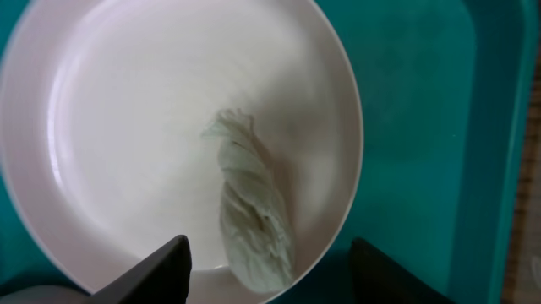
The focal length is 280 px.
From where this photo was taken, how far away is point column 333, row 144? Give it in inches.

5.2 in

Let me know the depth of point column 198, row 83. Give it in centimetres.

14.2 cm

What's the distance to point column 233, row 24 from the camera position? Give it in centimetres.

13.2 cm

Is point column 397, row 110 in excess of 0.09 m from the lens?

Yep

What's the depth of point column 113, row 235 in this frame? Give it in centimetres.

15.6 cm

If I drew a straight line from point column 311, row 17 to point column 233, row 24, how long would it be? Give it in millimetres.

39 mm

